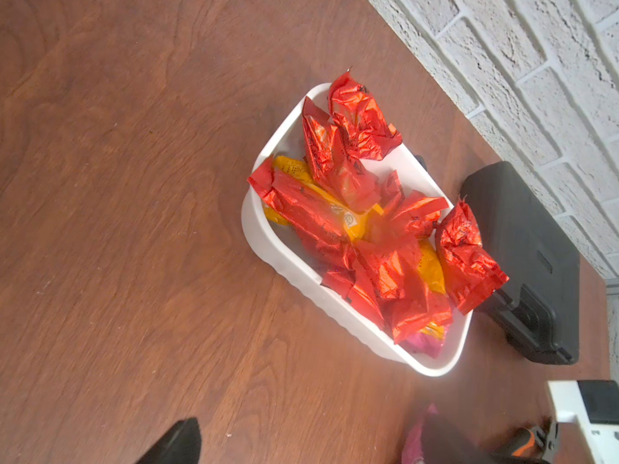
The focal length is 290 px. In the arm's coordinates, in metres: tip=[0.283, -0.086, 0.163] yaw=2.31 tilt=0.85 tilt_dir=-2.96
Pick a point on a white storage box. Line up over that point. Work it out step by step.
White storage box: pixel (286, 259)
Spot straight below the gripper: (207, 371)
Gap right in the image ≈ 0.035 m
Gap up in the image ≈ 0.075 m
Image right, in the arm's axes = (cos(yaw), sin(yaw)) = (cos(2.31), sin(2.31)) = (-0.674, 0.739)
Image up, in the arm's axes = (-sin(yaw), cos(yaw)) = (-0.739, -0.674)
Move = gap right * image right + gap up * image up = 0.035 * (-0.674, 0.739) + 0.075 * (-0.739, -0.674) = (-0.079, -0.025) m
Target = tip + move = (0.283, -0.086) + (-0.079, -0.025) = (0.204, -0.111) m
Distance to move = sqrt((-0.079)^2 + (-0.025)^2) = 0.083 m
Lined up to begin with (within 0.02 m)? 0.083 >= 0.02, so no
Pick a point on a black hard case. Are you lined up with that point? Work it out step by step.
Black hard case: pixel (525, 263)
Spot straight below the gripper: (207, 371)
Gap right in the image ≈ 0.368 m
Gap up in the image ≈ 0.107 m
Image right, in the arm's axes = (cos(yaw), sin(yaw)) = (cos(2.31), sin(2.31)) = (-0.674, 0.739)
Image up, in the arm's axes = (-sin(yaw), cos(yaw)) = (-0.739, -0.674)
Move = gap right * image right + gap up * image up = 0.368 * (-0.674, 0.739) + 0.107 * (-0.739, -0.674) = (-0.327, 0.200) m
Target = tip + move = (0.283, -0.086) + (-0.327, 0.200) = (-0.044, 0.114) m
Distance to move = sqrt((-0.327)^2 + 0.200^2) = 0.383 m
Lined up (within 0.02 m)? 0.383 >= 0.02, so no
